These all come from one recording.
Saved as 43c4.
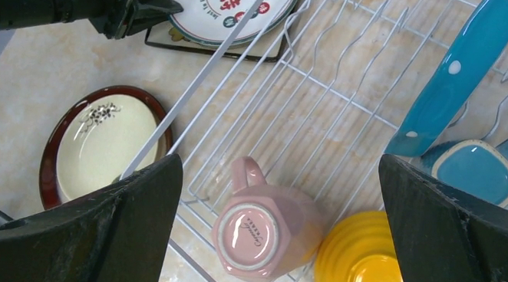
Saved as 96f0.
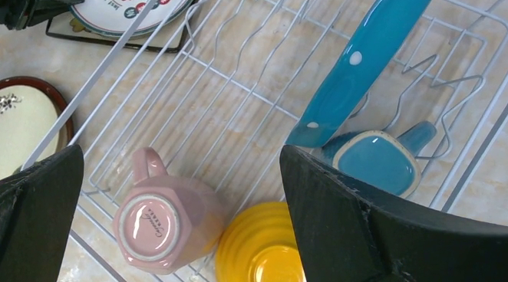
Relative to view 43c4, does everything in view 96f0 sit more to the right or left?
Left

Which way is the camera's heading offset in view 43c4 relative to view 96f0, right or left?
Left

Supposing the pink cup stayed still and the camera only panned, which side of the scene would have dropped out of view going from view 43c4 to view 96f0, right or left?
Left

